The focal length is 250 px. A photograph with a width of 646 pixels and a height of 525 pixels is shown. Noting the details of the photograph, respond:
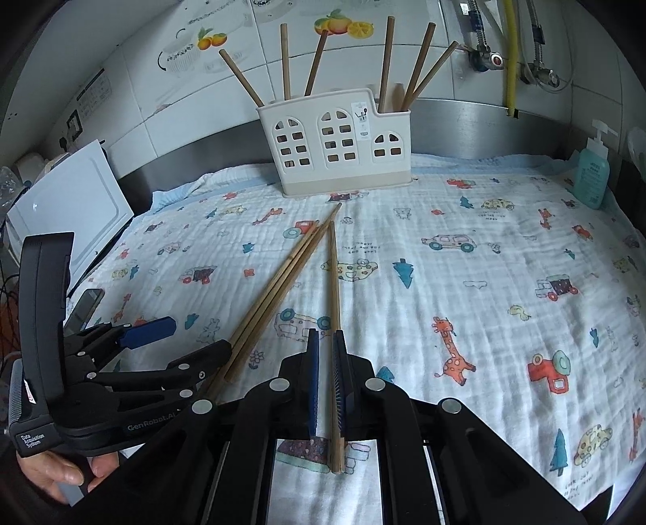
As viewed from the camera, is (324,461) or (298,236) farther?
(298,236)

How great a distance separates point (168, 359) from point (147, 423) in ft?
0.41

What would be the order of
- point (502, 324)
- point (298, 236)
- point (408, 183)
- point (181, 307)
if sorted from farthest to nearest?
1. point (408, 183)
2. point (298, 236)
3. point (181, 307)
4. point (502, 324)

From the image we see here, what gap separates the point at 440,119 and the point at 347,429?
1.522 feet

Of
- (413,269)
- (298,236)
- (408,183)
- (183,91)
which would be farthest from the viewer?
(183,91)

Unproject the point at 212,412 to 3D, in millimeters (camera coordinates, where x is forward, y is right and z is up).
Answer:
(64, -34, -43)

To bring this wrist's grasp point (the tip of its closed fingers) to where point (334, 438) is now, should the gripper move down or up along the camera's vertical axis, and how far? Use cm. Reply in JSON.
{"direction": "down", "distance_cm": 5.9}

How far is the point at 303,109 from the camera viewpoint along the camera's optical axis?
25.2 cm

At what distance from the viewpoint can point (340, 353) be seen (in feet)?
0.33

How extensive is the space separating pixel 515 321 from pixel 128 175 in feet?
2.62

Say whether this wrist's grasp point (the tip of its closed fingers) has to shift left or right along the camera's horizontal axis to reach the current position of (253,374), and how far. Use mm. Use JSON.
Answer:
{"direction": "left", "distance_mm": 51}

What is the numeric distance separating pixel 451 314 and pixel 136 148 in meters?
0.72

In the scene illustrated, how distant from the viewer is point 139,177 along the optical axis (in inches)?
18.75

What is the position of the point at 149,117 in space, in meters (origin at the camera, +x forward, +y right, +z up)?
(0.384, -0.400, 0.364)

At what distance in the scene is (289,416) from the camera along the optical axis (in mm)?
69

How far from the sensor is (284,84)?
230mm

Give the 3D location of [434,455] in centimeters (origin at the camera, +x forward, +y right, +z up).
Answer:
(5.4, 3.4, -5.4)

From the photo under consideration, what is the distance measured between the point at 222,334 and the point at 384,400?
0.537 ft

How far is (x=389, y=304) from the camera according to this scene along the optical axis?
0.606 ft

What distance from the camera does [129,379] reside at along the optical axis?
0.09 m

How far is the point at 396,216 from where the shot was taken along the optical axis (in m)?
0.27

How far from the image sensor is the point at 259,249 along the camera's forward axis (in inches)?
10.69

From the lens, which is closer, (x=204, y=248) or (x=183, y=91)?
(x=204, y=248)

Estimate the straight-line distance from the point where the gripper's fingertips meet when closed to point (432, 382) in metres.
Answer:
0.08

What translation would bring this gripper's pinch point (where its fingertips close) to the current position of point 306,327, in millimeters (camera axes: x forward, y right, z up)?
(57, -13, -3)

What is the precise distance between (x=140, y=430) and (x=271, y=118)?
1.088 ft

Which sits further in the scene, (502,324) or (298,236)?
(298,236)
